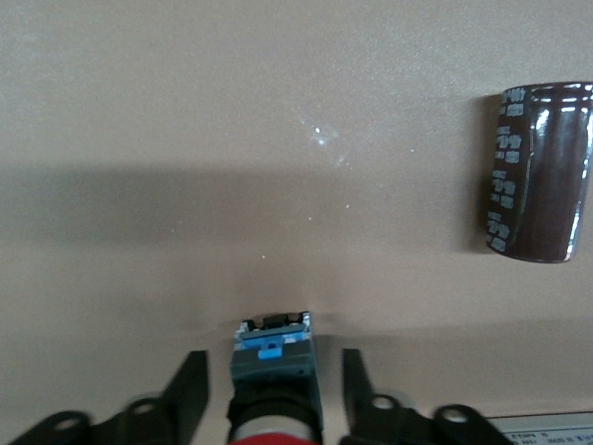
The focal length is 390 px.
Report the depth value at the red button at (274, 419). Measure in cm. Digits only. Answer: 11.0
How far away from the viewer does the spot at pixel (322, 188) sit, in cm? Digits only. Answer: 15.2
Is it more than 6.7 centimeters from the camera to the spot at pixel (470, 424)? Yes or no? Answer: Yes
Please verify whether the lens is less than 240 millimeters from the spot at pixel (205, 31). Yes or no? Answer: Yes
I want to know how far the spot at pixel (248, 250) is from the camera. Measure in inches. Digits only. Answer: 6.2
